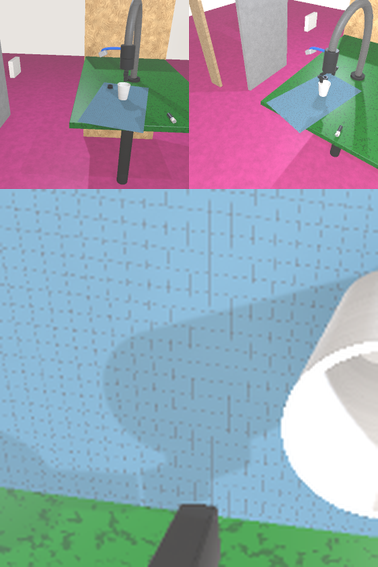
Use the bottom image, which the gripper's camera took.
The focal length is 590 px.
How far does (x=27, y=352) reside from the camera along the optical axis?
30.3cm

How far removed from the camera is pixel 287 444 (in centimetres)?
18.4

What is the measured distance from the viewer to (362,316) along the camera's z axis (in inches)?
7.09

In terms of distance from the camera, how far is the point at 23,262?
0.28m

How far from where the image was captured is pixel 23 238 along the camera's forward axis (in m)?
0.27

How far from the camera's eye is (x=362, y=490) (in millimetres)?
194
